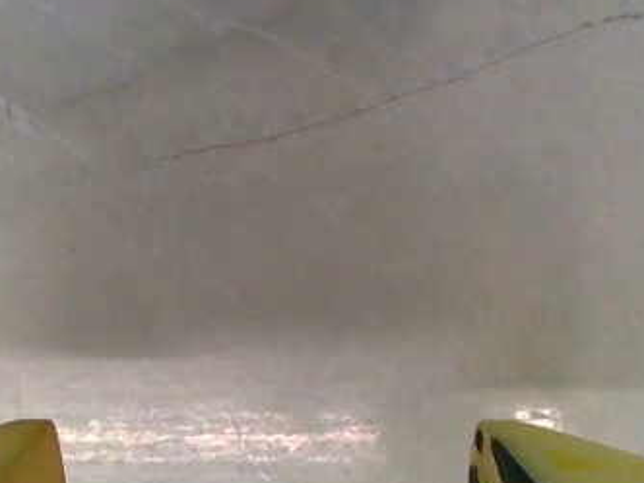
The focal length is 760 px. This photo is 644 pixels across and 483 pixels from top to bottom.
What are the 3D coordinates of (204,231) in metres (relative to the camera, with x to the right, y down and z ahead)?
(-0.016, -0.001, 0.101)

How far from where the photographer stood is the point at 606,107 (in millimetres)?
97

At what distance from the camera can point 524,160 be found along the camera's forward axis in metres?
0.099

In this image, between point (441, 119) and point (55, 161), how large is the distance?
0.050 m

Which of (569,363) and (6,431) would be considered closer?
(6,431)

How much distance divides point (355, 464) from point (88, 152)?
0.058 metres

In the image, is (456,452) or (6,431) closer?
(6,431)

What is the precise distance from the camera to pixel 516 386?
109mm

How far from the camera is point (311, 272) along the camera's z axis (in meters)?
0.103

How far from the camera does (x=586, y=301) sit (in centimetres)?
10.5

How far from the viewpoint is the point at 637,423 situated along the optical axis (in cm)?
11.2

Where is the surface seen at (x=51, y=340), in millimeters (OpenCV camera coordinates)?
(-38, 14, 106)

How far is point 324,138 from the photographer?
3.83 inches

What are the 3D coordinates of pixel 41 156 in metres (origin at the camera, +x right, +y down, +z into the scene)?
(-0.037, -0.011, 0.097)

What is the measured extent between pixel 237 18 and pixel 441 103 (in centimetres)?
2.8

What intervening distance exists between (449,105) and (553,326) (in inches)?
1.32

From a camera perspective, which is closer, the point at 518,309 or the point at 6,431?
the point at 6,431

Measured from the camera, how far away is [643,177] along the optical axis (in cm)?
10.0

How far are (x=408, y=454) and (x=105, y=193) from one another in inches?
2.22

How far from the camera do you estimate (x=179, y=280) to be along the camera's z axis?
10.4 cm

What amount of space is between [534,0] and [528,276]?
0.036 meters
